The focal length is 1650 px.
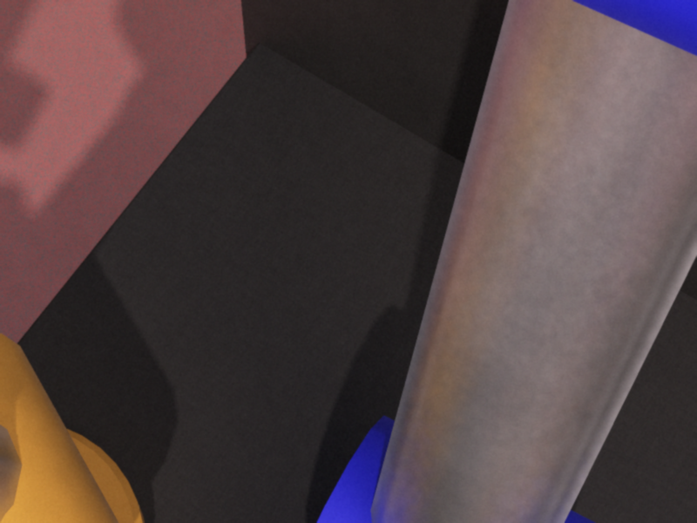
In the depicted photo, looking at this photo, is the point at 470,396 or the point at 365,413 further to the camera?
the point at 365,413

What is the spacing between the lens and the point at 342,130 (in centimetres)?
99.1

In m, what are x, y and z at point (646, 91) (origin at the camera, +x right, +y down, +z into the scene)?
(0.079, -0.045, 0.440)

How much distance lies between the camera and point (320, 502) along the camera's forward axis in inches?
35.40

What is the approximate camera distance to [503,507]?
643 millimetres

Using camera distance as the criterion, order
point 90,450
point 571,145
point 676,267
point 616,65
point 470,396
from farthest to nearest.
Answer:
point 90,450, point 470,396, point 676,267, point 571,145, point 616,65

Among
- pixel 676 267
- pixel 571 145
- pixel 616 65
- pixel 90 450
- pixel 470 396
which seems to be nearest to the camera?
pixel 616 65

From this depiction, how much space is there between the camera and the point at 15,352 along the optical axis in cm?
78.2

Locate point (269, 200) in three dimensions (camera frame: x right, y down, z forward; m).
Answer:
(-0.046, -0.036, 0.972)

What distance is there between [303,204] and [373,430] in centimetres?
23.1

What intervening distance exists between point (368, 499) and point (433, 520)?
0.268 ft

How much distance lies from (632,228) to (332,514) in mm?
299

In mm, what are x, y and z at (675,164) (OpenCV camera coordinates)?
(92, -27, 465)

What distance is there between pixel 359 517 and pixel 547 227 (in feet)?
0.922

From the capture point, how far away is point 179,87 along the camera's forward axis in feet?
6.811

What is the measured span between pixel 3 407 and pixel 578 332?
1.028ft

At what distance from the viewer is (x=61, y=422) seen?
2.573 feet

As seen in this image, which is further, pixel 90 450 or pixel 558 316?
pixel 90 450

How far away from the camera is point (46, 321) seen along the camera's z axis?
940 millimetres

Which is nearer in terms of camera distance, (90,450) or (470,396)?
(470,396)

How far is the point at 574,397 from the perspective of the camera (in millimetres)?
573

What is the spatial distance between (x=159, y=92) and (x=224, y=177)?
1119mm

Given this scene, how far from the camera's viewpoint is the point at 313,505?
0.899m
